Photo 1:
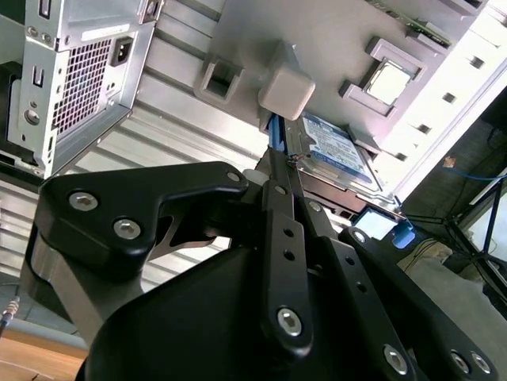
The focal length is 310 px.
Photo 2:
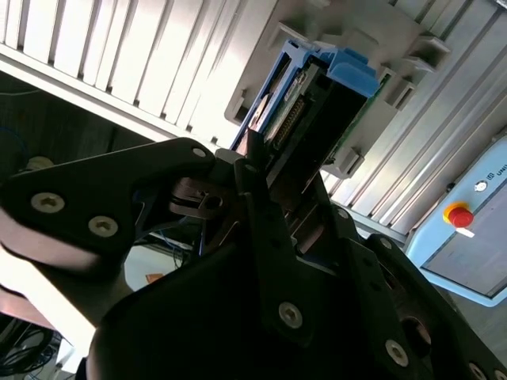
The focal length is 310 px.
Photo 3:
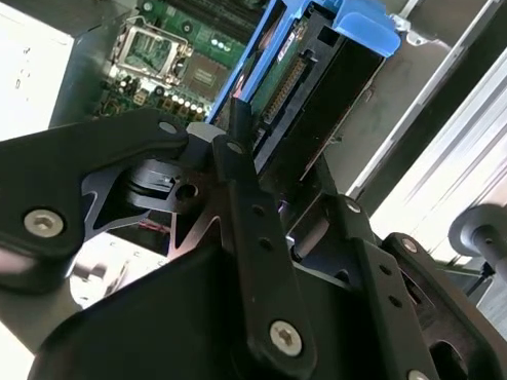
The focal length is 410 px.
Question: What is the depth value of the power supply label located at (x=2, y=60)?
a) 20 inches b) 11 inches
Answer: b

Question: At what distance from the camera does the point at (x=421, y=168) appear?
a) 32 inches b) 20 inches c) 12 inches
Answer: b

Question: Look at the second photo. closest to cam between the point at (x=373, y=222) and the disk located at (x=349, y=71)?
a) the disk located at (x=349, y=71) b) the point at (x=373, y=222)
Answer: a

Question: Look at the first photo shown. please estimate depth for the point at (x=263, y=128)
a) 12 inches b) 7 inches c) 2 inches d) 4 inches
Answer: a

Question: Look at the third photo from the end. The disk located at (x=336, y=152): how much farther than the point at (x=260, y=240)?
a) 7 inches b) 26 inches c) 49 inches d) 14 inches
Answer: a

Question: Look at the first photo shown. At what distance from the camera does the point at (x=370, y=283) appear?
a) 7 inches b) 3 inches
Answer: b

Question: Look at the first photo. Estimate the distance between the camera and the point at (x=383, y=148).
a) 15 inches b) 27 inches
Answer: a

